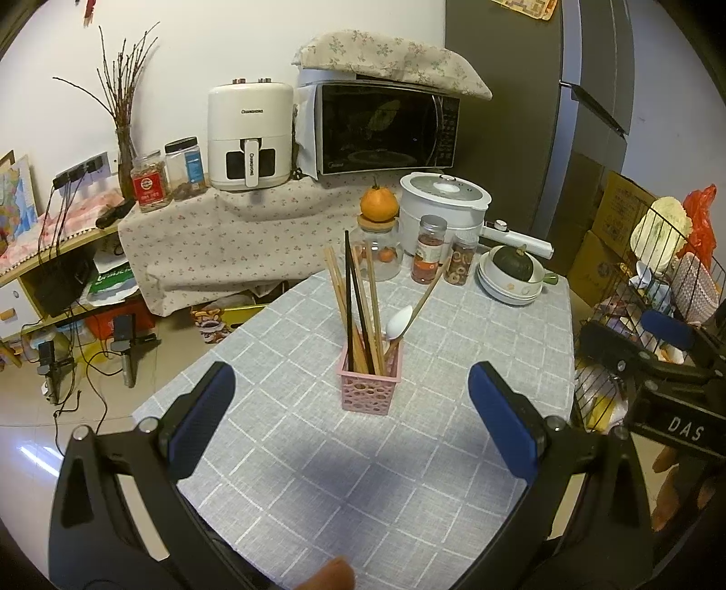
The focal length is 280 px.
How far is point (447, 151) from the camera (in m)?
0.76
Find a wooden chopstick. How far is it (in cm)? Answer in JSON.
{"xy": [369, 335], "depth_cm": 36.2}
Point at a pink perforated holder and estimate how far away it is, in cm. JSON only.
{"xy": [369, 394], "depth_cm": 34.2}
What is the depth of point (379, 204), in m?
0.54
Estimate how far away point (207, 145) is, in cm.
59.7
